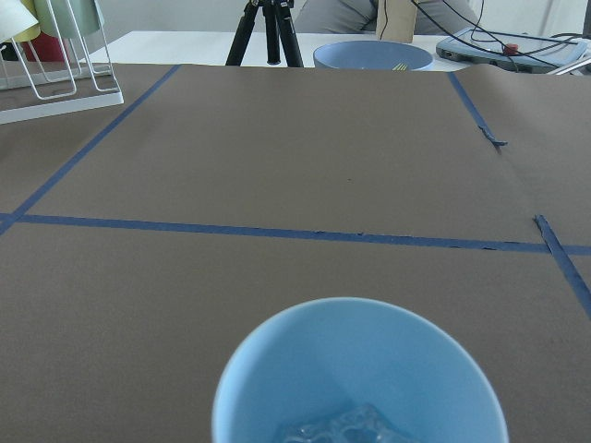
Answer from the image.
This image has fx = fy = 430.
The surface at (523, 331) — depth?
24.1 cm or so.
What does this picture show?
A light blue cup with clear pieces inside is in front on a brown surface marked with blue tape, with a white rack of cups, black tripod legs, a blue bowl and some cables farther back.
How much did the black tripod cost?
I can't tell its price from the photo.
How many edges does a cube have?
A cube has twelve edges.
I need to know: is the point at pixel (346, 427) over 38 cm from the camera? Reply YES or NO.
NO
Compared with the surface at (438, 95), is the surface at (40, 140) closer to the camera? Reply YES or NO.
YES
Please report the distance between the lens and the surface at (132, 245).
30.6 cm.
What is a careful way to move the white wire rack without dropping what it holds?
Keep it level and lift it slowly from its base so the cups don't slip off.
